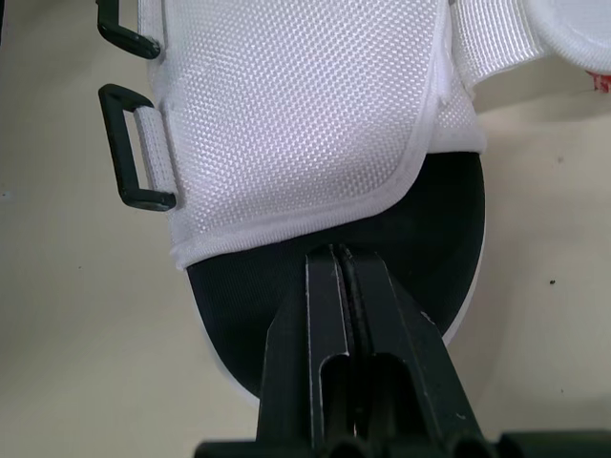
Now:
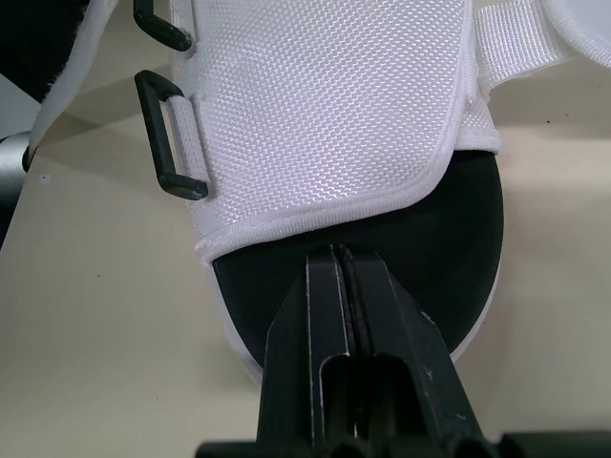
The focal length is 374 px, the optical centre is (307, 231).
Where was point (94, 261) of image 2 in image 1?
[75, 265]
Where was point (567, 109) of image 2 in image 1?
hidden
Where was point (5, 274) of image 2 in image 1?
out of view
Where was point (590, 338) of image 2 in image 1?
[535, 215]
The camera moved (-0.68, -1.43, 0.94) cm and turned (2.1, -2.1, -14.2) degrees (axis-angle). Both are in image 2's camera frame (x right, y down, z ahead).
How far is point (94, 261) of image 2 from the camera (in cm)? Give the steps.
Match in image 1: (75, 265)
Lens distortion: small
Corrected for the turn = (75, 265) rotated by (-2.1, 2.1, 14.2) degrees = (90, 223)
Parallax in y = 223 − 261 = -38 px
Pixels from centre = 223 − 231 = -8 px
Depth = (focal length × move down − pixels from centre × move ahead) ÷ parallax = (374 × (-1.43) − (-8) × 0.94) ÷ (-38) = (-534.82 − (-7.52)) ÷ (-38) = -527.3 ÷ (-38) = 13.9 cm
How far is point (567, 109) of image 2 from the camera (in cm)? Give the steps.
Match in image 1: hidden, so can't triangulate
Estimated depth ≈ 15.3 cm
